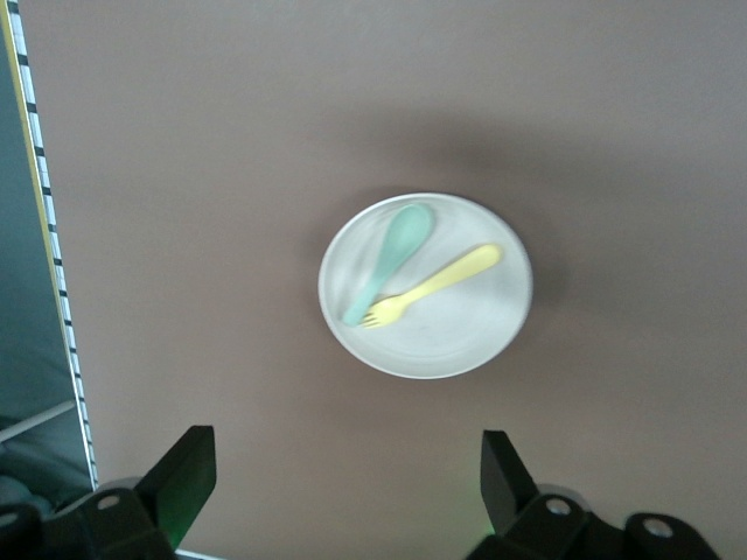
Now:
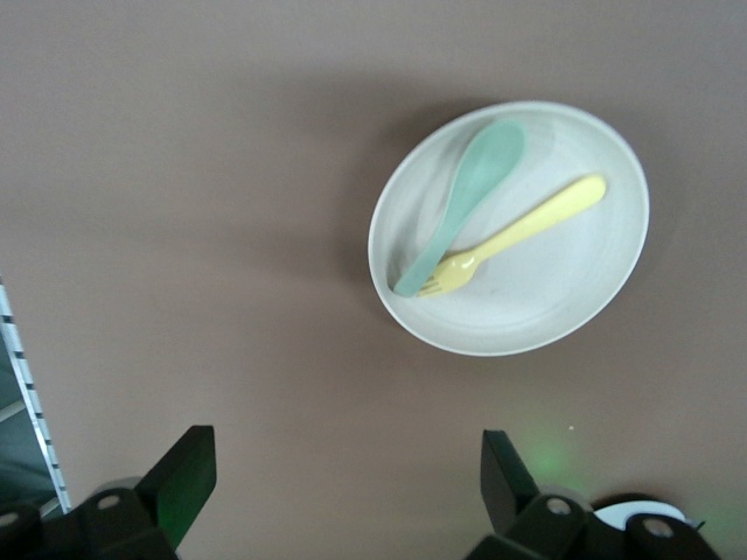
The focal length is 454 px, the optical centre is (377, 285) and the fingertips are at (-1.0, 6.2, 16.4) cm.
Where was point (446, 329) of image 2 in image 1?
[386, 355]
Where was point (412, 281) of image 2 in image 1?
[355, 315]
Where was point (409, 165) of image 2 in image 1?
[352, 227]
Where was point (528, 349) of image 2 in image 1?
[450, 375]
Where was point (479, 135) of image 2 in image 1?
[401, 211]
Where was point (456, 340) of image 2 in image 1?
[395, 364]
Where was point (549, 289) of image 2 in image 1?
[466, 329]
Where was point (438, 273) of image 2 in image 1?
[376, 310]
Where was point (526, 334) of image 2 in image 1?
[450, 363]
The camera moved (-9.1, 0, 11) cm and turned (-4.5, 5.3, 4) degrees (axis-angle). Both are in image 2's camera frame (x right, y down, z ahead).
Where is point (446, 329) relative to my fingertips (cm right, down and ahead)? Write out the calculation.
In image 1: (386, 355)
Lens distortion: small
With the camera's turn undone = (386, 355) rotated by (4.5, -5.3, -4) degrees = (348, 320)
Disparity in x = 348 - 446 = -98 px
Pixels from centre = 348 - 377 = -29 px
Depth = (focal length × move right - pixels from centre × move ahead) / disparity = (454 × (-9.1) - (-29) × 11) / (-98) = (-4131.4 - (-319)) / (-98) = -3812.4 / (-98) = 38.9 cm
Right of the camera = (x - centre x) × depth / focal length = (446 - 377) × 38.9 / 454 = 5.9 cm
Down from the camera = (y - centre y) × depth / focal length = (329 - 285) × 38.9 / 454 = 3.8 cm
Offset = (right, down, depth) - fingertips = (5.9, 3.8, 38.9) - (-1.0, 6.2, 16.4) = (6.9, -2.4, 22.5) cm
Between the fingers? no
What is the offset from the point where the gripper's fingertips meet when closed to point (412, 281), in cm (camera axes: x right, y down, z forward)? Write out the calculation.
In image 1: (355, 315)
Lens distortion: small
With the camera's turn undone = (355, 315) rotated by (4.5, -5.3, -4) degrees = (314, 282)
Disparity in x = 314 - 412 = -98 px
Pixels from centre = 314 - 377 = -63 px
Depth = (focal length × move right - pixels from centre × move ahead) / disparity = (454 × (-9.1) - (-63) × 11) / (-98) = (-4131.4 - (-693)) / (-98) = -3438.4 / (-98) = 35.1 cm
Right of the camera = (x - centre x) × depth / focal length = (412 - 377) × 35.1 / 454 = 2.7 cm
Down from the camera = (y - centre y) × depth / focal length = (281 - 285) × 35.1 / 454 = -0.3 cm
Offset = (right, down, depth) - fingertips = (2.7, -0.3, 35.1) - (-1.0, 6.2, 16.4) = (3.7, -6.5, 18.7) cm
Between the fingers? no
